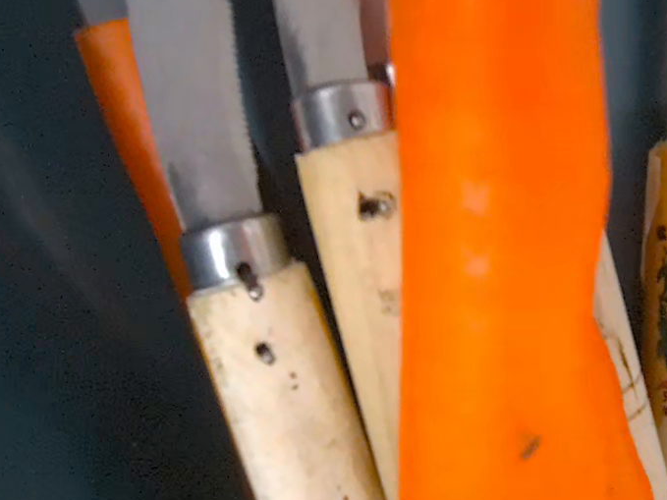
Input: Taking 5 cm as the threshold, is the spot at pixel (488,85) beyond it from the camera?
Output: yes
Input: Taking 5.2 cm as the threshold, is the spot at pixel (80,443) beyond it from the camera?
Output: yes
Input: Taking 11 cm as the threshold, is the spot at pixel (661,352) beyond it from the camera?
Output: yes
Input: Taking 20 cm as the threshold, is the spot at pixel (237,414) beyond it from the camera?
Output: no
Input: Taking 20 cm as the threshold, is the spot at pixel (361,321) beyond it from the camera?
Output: no
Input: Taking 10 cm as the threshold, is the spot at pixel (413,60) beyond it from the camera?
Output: no
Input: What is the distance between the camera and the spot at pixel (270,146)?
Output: approx. 12.6 cm
